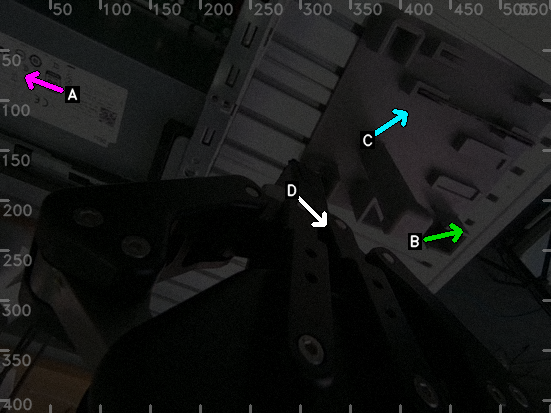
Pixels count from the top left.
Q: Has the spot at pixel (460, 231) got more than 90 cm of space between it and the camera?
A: No.
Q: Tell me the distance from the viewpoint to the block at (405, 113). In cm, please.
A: Approximately 34.9 cm.
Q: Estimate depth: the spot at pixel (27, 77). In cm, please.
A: Approximately 19.8 cm.
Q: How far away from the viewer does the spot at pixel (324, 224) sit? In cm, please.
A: Approximately 12.8 cm.
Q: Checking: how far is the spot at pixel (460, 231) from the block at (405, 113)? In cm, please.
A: Approximately 14.6 cm.
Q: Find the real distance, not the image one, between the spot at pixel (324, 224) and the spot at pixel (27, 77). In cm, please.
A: Approximately 19.6 cm.
